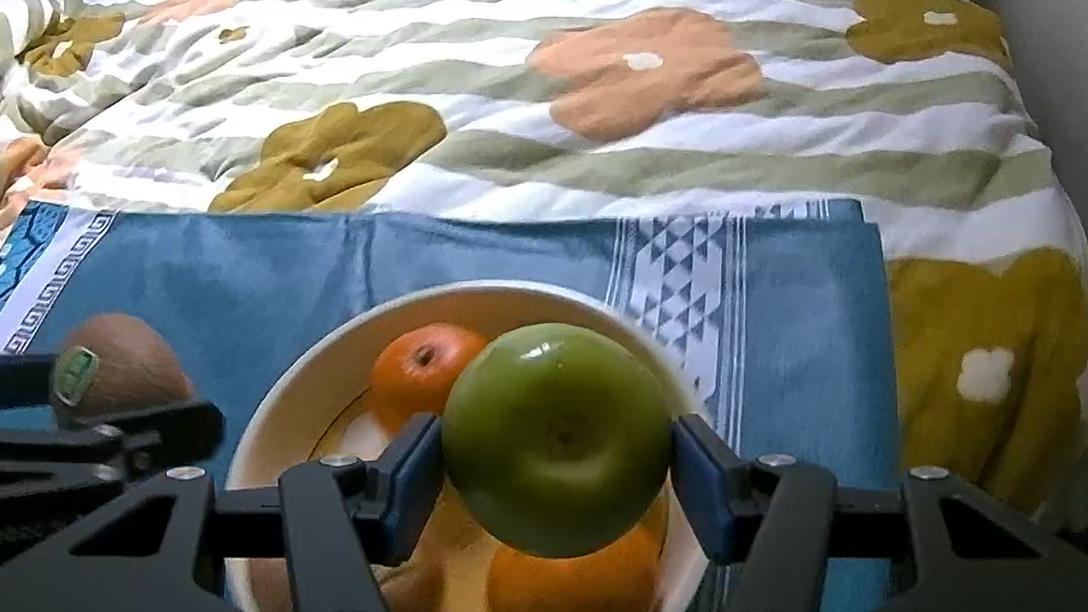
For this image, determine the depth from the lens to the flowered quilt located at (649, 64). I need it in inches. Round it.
33
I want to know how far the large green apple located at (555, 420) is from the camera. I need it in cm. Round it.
12
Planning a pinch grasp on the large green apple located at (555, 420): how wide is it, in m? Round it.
0.04
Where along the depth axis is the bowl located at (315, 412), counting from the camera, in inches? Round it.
12
